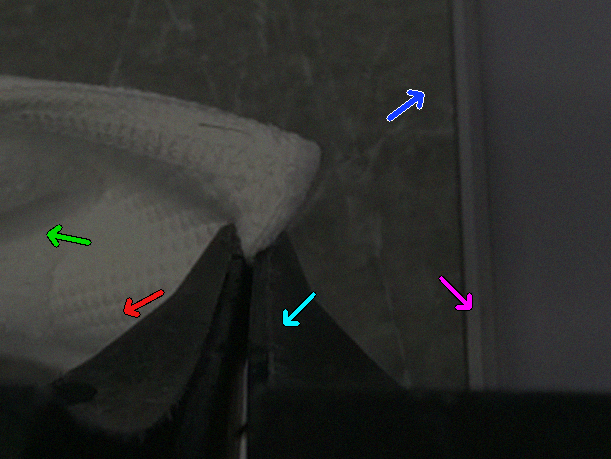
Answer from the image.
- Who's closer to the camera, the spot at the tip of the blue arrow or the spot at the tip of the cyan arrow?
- the spot at the tip of the cyan arrow
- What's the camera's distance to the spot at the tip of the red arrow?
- 0.163 m
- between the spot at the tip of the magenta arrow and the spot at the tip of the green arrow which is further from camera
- the spot at the tip of the magenta arrow
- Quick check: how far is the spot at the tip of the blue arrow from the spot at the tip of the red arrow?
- 0.470 m
